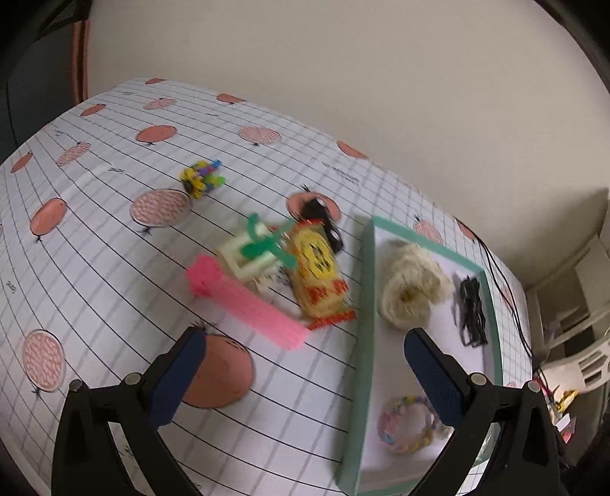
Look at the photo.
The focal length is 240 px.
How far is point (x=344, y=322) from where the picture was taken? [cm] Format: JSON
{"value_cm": 21.5}
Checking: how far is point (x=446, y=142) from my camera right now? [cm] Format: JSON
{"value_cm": 35.9}
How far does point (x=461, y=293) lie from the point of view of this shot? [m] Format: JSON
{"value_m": 0.284}
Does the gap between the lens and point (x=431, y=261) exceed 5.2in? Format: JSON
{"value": true}
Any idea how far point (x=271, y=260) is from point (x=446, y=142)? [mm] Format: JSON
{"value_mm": 424}
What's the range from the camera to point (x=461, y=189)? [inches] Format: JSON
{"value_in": 16.0}
